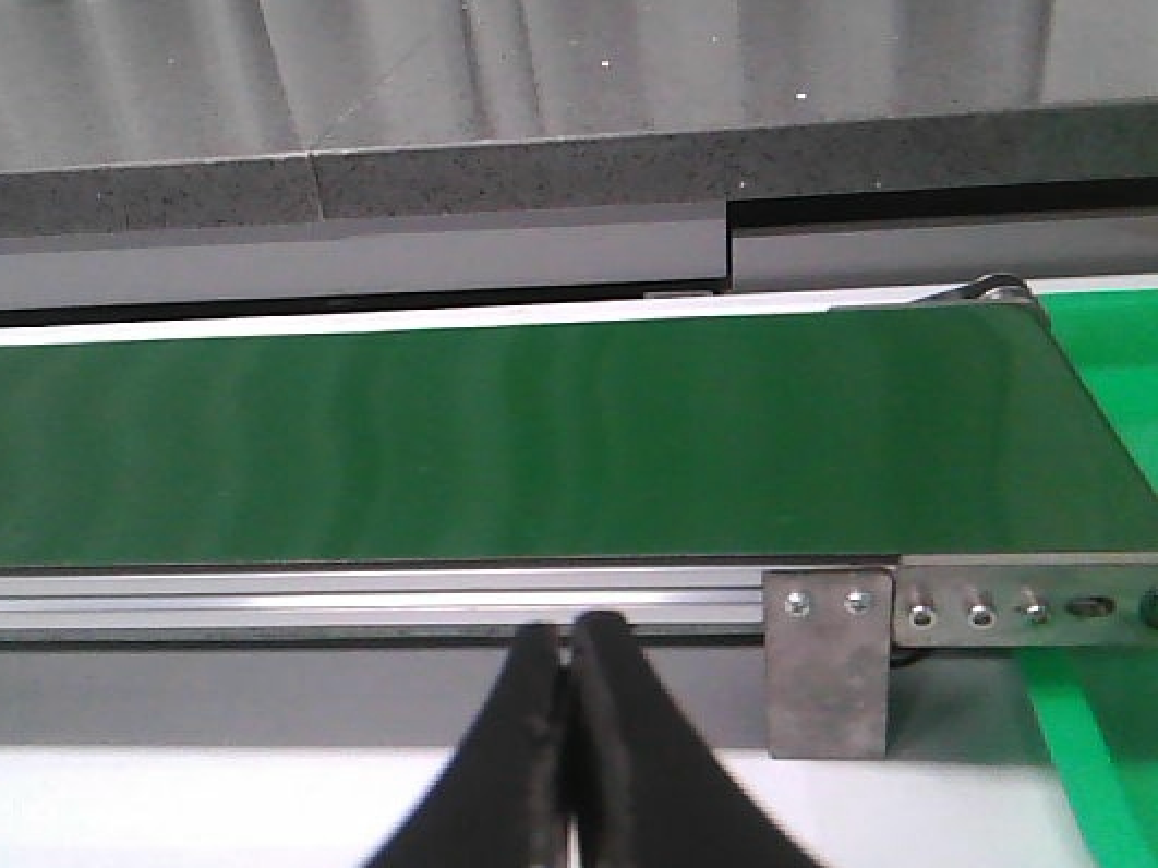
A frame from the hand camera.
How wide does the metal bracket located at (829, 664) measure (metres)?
Roughly 0.033 m.

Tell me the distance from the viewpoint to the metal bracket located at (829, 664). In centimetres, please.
The metal bracket located at (829, 664) sits about 30.2 cm away.

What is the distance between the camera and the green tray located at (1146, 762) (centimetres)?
30.5 cm, roughly.

